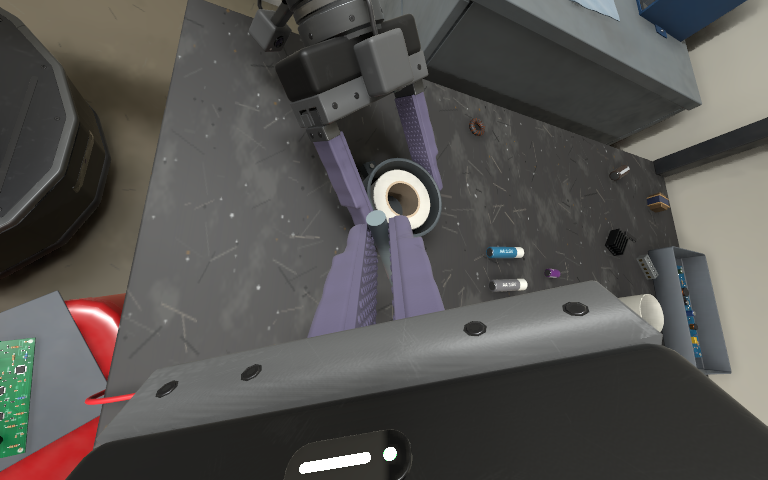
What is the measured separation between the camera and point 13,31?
610 millimetres

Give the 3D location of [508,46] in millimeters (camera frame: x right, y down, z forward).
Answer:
(179, -278, 452)

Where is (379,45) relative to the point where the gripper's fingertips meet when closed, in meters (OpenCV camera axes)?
(-0.002, -0.129, 0.024)

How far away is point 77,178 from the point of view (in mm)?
653

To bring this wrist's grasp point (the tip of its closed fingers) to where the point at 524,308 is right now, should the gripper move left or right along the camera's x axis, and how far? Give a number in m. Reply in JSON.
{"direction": "right", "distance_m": 0.031}

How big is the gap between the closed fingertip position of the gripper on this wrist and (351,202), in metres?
0.089

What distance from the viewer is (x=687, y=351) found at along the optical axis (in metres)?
0.463

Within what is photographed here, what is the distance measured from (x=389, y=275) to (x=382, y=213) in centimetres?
5.6

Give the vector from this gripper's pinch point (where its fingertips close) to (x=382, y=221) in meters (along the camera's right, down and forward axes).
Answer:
(0.000, -0.009, -0.016)

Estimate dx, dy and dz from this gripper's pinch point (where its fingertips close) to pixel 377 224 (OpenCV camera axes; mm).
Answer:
(-3, -8, -17)

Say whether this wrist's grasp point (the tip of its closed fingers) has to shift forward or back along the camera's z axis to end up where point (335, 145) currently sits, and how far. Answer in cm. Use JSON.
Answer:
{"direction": "forward", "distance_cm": 5.4}

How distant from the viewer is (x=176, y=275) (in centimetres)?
24.9

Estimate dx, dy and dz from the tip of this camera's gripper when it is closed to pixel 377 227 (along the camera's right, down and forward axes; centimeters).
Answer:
(-0.3, -0.6, -1.6)

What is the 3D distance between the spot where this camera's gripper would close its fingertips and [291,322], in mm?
141

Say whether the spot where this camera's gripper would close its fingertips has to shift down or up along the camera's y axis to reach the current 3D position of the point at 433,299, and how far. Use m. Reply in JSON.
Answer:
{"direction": "down", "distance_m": 0.019}

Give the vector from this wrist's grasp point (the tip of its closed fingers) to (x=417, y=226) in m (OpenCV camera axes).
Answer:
(0.033, -0.012, 0.120)

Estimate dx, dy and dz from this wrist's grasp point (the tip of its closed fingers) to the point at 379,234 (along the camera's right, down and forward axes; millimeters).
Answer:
(-2, -2, -11)

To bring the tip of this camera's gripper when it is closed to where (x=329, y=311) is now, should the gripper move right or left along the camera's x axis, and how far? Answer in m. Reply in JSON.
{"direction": "left", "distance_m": 0.017}
